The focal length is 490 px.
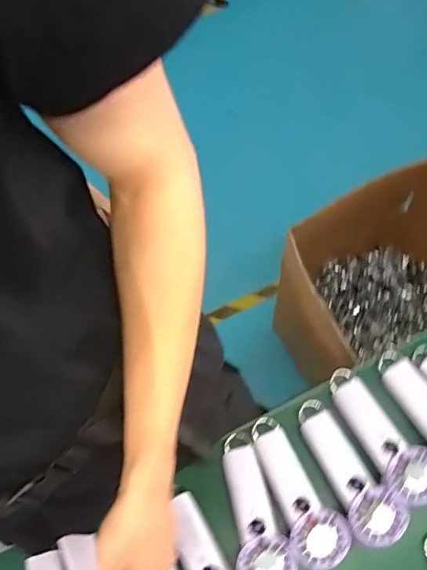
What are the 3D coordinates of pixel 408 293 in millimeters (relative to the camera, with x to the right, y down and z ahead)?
(575, 42, 1432)

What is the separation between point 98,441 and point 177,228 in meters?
0.190

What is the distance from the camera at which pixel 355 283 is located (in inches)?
56.91

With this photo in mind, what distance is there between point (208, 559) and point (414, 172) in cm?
106.7

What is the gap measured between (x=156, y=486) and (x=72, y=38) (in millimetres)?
287

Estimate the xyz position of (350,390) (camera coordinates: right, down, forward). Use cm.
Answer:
(18.4, 14.5, 62.7)

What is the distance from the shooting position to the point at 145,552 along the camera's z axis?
1.191 ft

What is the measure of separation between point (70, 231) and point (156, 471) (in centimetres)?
18.6

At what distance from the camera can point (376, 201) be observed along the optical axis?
54.52 inches

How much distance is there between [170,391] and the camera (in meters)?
0.378

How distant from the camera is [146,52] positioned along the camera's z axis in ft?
0.796

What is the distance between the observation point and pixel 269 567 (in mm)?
482

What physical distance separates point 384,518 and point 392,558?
16.0 cm

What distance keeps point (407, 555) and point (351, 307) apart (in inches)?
34.15

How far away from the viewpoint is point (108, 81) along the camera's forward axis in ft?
0.842

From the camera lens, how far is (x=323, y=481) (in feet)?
1.861

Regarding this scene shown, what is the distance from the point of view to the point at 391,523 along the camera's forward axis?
0.494 m

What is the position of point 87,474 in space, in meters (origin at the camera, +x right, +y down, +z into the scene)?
(-0.113, 0.175, 0.425)

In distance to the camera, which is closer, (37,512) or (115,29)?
(115,29)
